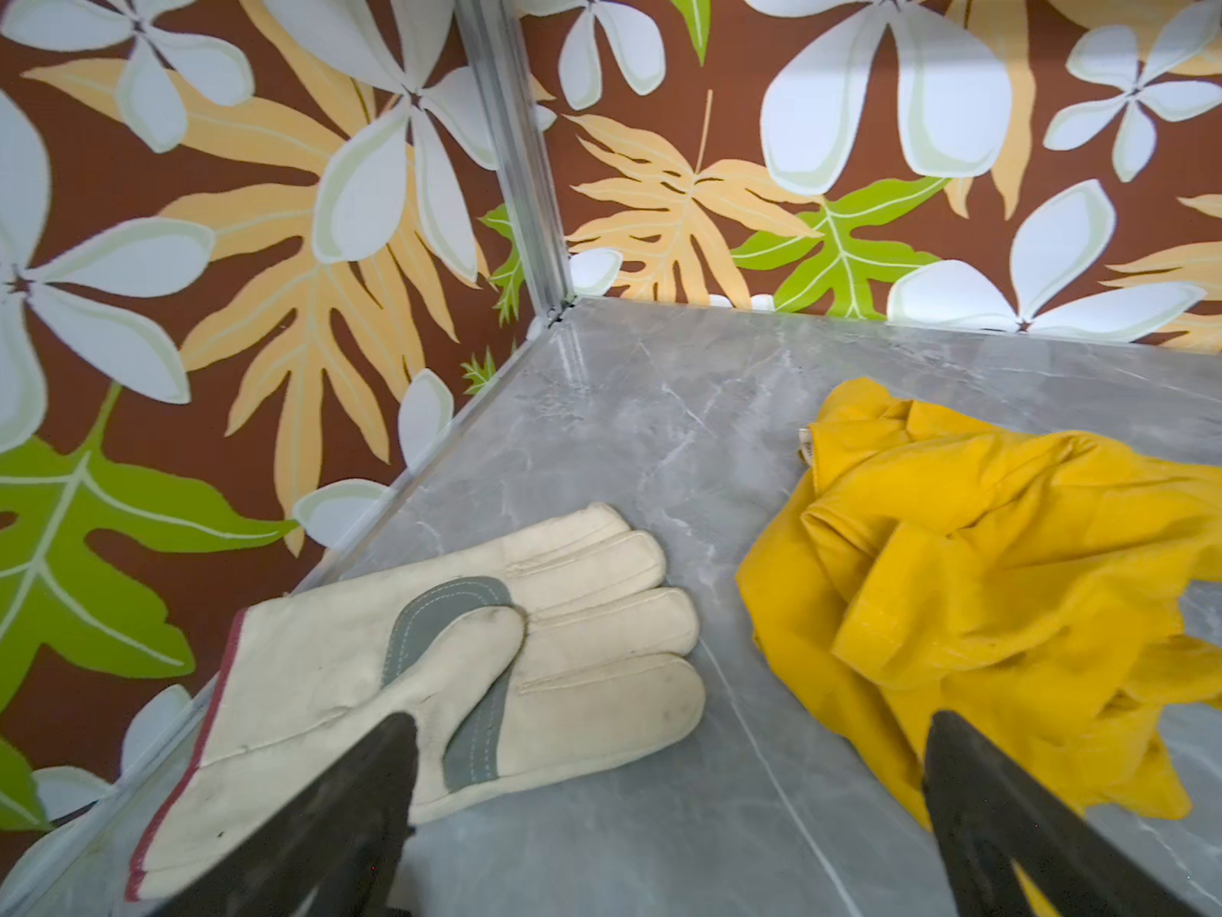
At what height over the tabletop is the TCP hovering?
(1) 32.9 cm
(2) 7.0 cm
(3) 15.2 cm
3
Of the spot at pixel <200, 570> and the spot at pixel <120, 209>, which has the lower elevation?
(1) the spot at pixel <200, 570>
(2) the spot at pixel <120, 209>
1
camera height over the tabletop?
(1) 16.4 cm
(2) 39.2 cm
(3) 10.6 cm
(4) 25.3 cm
4
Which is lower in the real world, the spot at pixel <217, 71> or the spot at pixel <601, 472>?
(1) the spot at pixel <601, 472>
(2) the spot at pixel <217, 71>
1
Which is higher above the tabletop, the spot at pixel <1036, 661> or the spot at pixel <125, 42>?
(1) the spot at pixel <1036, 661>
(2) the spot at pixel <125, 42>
2
